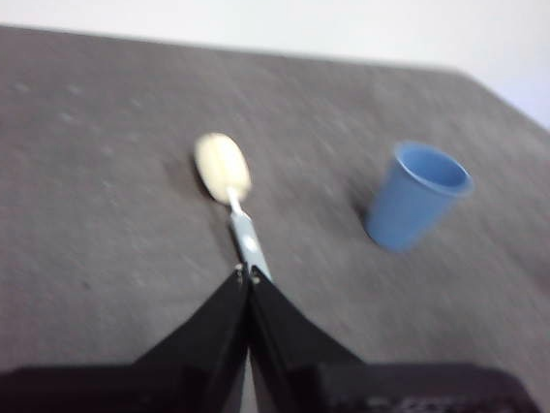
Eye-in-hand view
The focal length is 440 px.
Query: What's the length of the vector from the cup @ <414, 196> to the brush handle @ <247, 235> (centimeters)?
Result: 17.7 centimeters
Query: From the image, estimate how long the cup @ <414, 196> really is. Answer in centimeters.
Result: 12.3 centimeters
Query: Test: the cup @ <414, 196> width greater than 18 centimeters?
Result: No
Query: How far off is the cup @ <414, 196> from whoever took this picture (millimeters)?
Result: 452 millimeters
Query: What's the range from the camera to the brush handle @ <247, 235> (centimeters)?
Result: 43.8 centimeters
